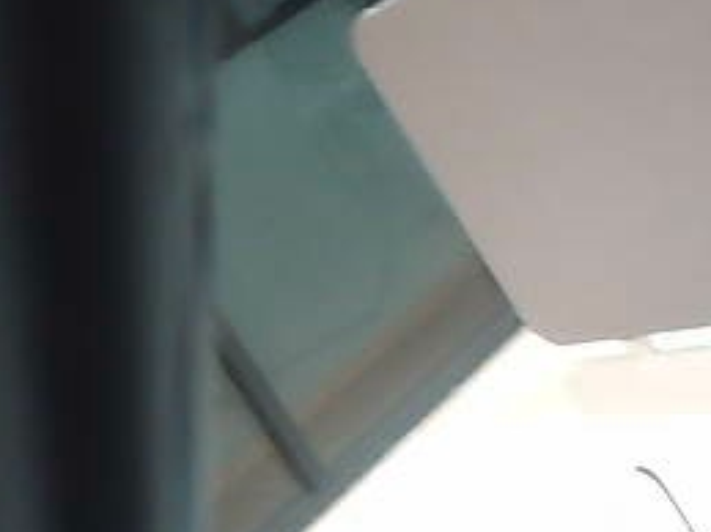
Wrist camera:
The camera sees point (443, 239) at a depth of 4098 mm.
The camera sees point (286, 182) at a depth of 3904 mm.
The camera sees point (418, 239) at a depth of 4065 mm.
The camera sees point (539, 292) at a depth of 1057 mm.
